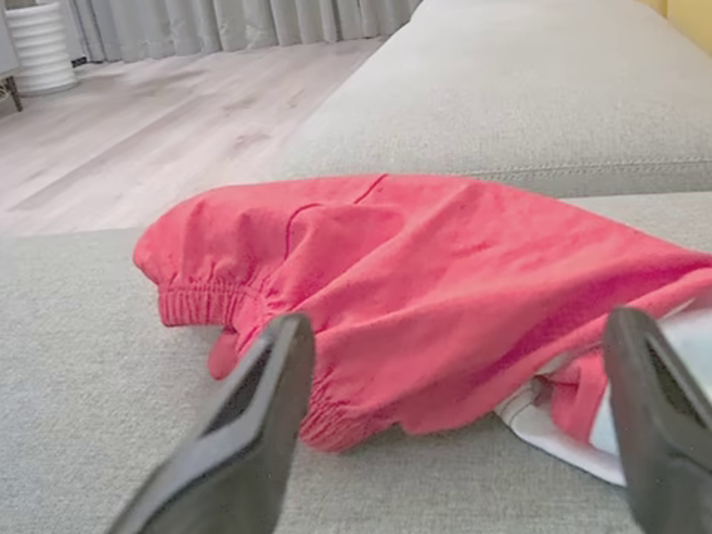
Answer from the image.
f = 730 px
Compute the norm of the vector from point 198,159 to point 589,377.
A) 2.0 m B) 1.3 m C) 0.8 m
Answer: A
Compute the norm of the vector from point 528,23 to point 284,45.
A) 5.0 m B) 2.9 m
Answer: B
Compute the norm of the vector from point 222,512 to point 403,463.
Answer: 0.2 m
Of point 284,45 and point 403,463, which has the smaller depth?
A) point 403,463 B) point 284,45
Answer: A
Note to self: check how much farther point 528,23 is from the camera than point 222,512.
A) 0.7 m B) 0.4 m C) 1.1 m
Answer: C
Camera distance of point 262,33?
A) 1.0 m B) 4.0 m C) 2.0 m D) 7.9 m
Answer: B
